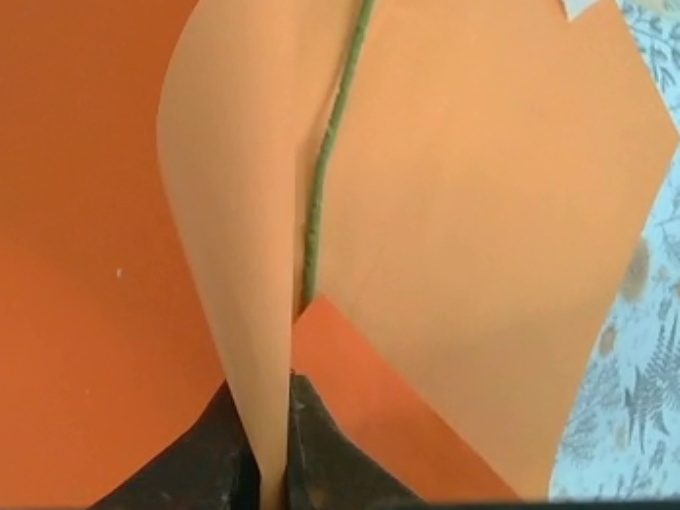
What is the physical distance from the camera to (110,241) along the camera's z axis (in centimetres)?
24.1

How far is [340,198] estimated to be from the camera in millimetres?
346

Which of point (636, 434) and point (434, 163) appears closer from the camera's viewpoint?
point (434, 163)

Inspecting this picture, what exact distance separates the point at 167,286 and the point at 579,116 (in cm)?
31.9

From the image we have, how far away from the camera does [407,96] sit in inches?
14.58

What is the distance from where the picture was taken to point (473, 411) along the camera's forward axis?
0.438 m

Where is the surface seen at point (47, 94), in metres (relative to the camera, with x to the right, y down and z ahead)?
(-0.090, -0.049, 0.230)

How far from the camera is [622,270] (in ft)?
1.770

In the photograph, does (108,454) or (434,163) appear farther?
(434,163)

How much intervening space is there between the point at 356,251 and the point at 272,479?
267 millimetres

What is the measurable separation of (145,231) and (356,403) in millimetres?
149

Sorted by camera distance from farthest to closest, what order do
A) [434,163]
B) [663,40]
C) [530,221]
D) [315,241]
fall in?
[663,40] > [530,221] > [434,163] > [315,241]

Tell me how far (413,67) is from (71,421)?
0.752ft

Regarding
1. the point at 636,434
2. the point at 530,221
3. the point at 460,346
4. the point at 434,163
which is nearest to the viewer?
the point at 434,163

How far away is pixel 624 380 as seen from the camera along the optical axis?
0.561 metres

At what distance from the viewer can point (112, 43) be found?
23.8 centimetres

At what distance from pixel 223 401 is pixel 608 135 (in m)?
0.442

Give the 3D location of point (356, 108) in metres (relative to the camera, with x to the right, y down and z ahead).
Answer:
(0.007, -0.065, 0.348)

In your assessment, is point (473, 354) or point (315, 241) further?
point (473, 354)

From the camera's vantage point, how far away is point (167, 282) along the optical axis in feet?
0.818

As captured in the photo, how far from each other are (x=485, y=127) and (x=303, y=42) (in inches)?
5.26

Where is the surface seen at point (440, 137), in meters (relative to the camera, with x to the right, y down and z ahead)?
(0.049, -0.058, 0.391)

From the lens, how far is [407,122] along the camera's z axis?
14.65 inches
